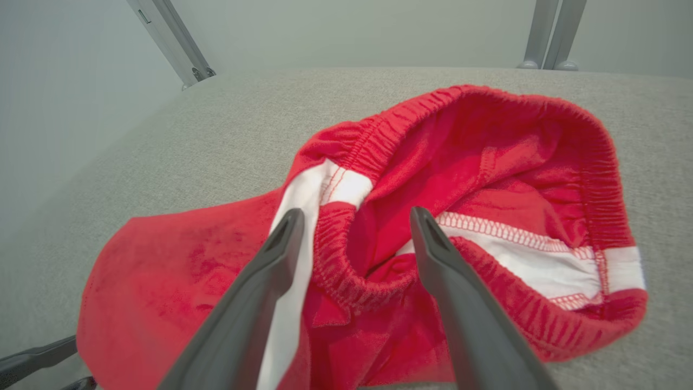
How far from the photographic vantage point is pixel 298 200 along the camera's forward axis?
0.358 feet

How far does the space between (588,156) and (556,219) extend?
35 millimetres

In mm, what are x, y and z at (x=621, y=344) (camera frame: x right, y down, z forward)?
(123, 67, 112)

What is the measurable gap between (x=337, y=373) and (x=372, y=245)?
2.22 inches

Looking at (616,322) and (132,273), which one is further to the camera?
(132,273)

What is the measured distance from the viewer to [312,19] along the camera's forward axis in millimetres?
635

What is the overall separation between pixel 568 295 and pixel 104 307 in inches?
10.17

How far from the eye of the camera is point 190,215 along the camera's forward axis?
0.149 m

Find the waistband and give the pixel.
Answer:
(347, 271)

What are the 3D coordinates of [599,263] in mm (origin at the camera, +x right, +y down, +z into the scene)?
(121, 33, 123)

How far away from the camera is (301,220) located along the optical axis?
10.2cm

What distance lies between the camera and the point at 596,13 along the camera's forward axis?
41.0cm

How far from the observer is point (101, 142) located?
0.670 metres

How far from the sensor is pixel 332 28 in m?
0.631

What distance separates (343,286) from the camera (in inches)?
3.94

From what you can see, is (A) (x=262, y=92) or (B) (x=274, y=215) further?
(A) (x=262, y=92)

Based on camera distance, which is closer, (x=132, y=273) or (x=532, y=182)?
(x=532, y=182)

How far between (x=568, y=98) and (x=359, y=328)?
26.1 cm
